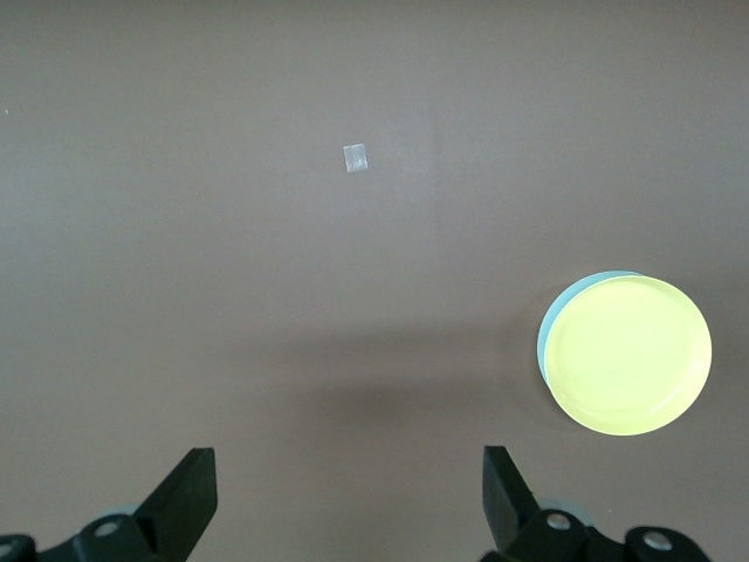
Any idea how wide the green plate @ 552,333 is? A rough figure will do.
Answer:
about 18 cm
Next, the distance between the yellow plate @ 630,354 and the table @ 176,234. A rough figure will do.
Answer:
about 55 cm
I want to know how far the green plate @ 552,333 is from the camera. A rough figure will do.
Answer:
about 52 cm
